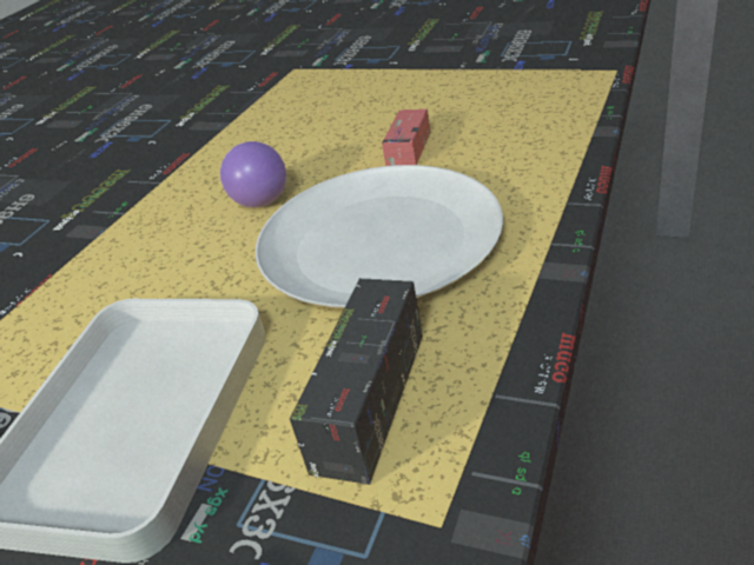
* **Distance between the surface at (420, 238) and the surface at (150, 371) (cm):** 22 cm
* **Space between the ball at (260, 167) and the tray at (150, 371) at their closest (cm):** 13 cm
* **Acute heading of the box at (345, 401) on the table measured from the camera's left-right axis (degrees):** 73 deg
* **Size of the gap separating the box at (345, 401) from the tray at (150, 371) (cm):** 6 cm
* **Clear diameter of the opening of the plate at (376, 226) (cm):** 19 cm
